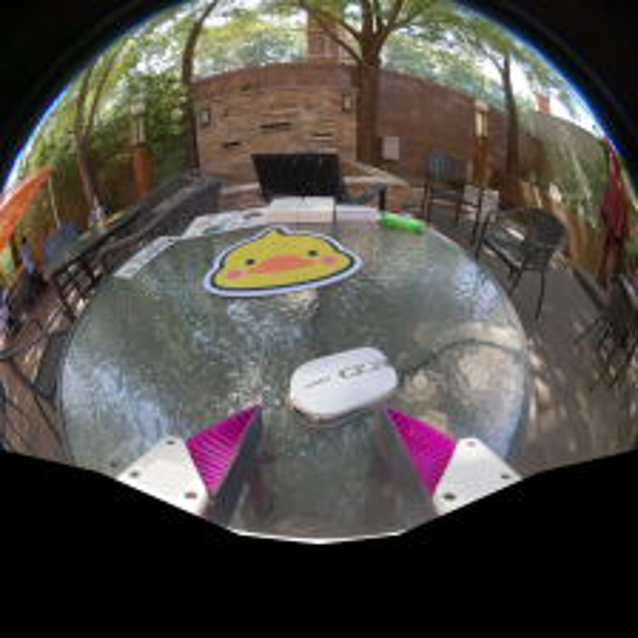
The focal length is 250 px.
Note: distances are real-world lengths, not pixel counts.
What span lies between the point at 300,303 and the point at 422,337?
156mm

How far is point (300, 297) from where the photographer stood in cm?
32.4

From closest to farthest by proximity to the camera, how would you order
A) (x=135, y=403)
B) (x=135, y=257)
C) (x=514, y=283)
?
(x=135, y=403), (x=135, y=257), (x=514, y=283)

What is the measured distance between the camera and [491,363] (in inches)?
9.18

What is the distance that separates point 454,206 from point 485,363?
3800 millimetres

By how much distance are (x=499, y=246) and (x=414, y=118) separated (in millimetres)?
3795

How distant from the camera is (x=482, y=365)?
0.23 m

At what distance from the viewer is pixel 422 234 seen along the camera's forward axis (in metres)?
0.49

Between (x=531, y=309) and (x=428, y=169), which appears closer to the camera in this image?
(x=531, y=309)

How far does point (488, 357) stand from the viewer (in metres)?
0.24

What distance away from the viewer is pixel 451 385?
0.713 ft

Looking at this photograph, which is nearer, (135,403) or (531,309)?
(135,403)

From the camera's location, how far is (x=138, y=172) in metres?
2.17

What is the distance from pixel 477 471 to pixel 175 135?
407.3 centimetres

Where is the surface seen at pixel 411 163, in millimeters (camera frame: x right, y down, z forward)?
(1762, -2953, 3854)

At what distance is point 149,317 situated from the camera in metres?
0.30

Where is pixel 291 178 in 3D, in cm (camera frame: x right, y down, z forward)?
(-12.4, -63.3, 99.6)

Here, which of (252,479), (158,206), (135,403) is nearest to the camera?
(252,479)

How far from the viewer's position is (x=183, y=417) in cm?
19.5

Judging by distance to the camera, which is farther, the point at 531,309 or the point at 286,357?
the point at 531,309

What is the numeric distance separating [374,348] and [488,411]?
0.457 feet

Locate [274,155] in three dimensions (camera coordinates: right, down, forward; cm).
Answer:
(-19.8, -72.4, 92.3)

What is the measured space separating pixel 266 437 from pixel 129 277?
0.43 m
